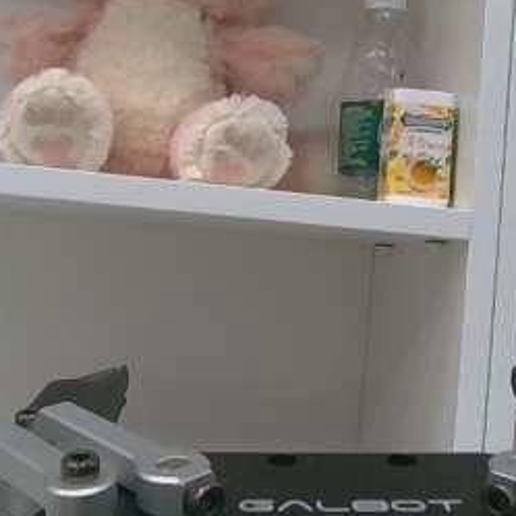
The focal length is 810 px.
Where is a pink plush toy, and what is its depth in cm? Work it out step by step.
Position in the image: (160, 77)
Opposite edges: (27, 9), (302, 36)
Apparent size = sqrt((302 - 27)**2 + (36 - 9)**2) = 276 px
Actual size ~ 20.3 cm
Distance = focal length * actual size / apparent size = 810 * 20.3 / 276 = 59.6 cm
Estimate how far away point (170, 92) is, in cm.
56.7
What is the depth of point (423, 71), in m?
0.620
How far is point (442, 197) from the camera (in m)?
0.527
